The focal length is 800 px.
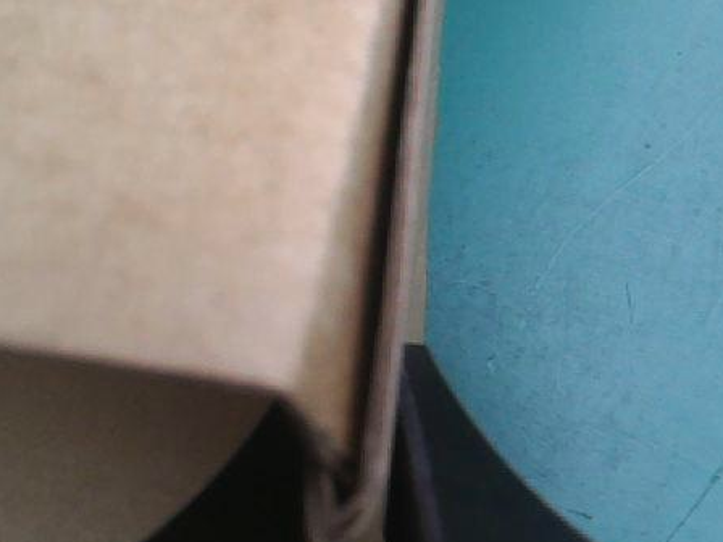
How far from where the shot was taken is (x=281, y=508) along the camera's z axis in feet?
0.259

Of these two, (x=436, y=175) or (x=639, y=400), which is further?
(x=436, y=175)

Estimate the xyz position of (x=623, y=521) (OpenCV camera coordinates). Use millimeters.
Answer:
(72, 69, 231)

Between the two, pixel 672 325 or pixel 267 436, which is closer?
pixel 267 436

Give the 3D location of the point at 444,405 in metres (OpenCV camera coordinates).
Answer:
(0.010, 0.017, 0.102)

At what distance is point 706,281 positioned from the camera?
25.1 cm

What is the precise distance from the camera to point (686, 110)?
27.2cm

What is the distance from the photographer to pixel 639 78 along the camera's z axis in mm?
279

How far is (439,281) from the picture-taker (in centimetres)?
26.5

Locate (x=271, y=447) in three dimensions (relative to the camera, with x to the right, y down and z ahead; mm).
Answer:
(-10, 20, 91)

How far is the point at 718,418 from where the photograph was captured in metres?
0.237

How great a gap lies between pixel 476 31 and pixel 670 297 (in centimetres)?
12.2

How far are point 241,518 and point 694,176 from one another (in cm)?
22.9

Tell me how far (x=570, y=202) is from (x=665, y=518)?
9.9 cm

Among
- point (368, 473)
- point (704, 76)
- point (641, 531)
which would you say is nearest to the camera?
point (368, 473)

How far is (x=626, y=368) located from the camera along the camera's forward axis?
0.246 metres

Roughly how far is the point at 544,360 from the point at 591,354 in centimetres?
1.4

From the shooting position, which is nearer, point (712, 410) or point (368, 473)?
point (368, 473)

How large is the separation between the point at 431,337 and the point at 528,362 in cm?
3.1

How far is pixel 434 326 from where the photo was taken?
26.0 centimetres

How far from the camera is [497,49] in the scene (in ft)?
0.964

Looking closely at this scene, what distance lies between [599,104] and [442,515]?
0.752 ft

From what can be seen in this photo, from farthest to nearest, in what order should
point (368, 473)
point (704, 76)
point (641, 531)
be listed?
point (704, 76)
point (641, 531)
point (368, 473)
